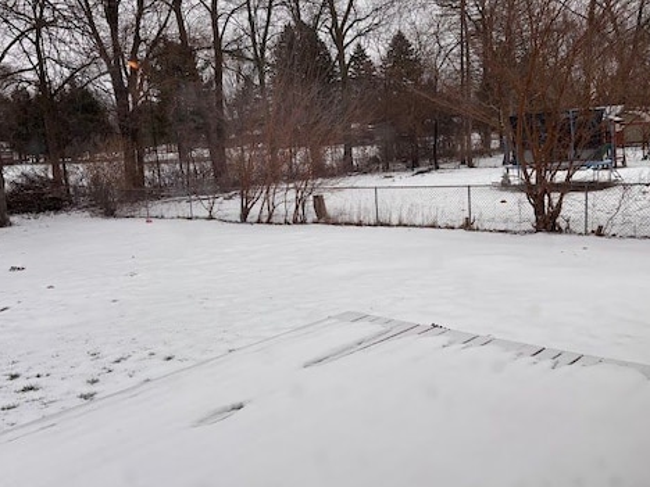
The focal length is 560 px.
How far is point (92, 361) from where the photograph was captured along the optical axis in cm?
441

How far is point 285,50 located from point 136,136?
9.62 meters

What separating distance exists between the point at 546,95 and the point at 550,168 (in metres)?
1.18

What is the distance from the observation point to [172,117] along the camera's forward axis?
2372 cm

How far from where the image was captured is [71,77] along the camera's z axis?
18.8m

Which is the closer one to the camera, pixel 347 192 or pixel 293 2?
pixel 347 192

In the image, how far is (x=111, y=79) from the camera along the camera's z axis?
1981cm

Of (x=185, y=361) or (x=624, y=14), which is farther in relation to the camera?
(x=624, y=14)

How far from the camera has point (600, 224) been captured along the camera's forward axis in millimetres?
9821

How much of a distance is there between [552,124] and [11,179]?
17.1 m

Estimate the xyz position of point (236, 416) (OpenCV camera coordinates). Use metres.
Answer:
(-0.44, 0.87, 2.80)

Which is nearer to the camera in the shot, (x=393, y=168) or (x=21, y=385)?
(x=21, y=385)

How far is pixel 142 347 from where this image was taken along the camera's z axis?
185 inches

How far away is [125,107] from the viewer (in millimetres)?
19561

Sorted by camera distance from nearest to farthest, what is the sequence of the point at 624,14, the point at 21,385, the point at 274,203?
the point at 21,385
the point at 624,14
the point at 274,203

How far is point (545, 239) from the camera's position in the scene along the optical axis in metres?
9.03

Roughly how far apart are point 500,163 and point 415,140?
4.88m

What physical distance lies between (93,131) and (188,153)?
27.8 ft

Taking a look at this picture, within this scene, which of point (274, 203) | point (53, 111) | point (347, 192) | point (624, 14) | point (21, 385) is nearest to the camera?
point (21, 385)

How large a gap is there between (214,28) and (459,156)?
49.7 ft

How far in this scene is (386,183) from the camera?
22.1 meters

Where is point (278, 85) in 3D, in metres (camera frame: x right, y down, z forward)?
(-1.06, -3.58, 12.80)

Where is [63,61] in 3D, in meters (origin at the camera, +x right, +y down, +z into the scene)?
(-8.35, -5.79, 17.80)
